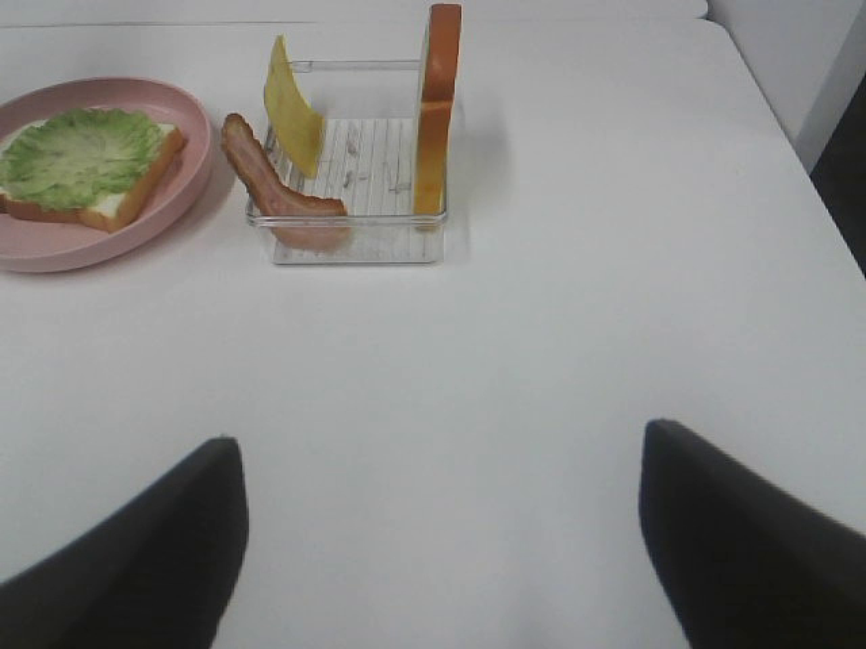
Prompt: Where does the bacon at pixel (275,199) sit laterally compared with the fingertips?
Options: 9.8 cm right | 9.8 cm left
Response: 9.8 cm left

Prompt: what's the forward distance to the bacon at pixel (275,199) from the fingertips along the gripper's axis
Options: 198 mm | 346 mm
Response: 346 mm

